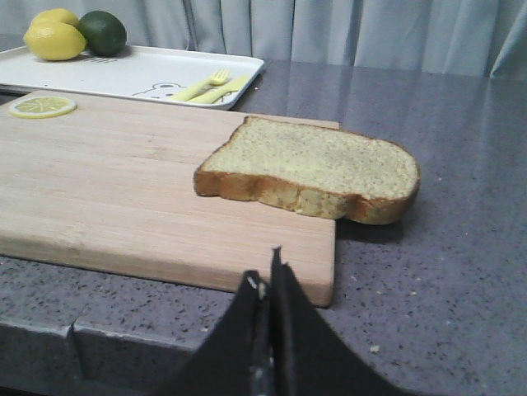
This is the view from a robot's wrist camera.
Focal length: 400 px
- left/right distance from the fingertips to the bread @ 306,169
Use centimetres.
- Right by 2.7 centimetres.
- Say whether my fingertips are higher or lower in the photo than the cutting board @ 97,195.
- Lower.
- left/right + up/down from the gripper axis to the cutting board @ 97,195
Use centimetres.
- Left by 11.0 centimetres; down by 2.6 centimetres.
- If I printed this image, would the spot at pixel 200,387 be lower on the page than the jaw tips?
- Yes.
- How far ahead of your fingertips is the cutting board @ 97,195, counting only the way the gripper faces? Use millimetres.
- 147 millimetres.
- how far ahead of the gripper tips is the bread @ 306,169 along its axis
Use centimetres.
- 16.3 centimetres.
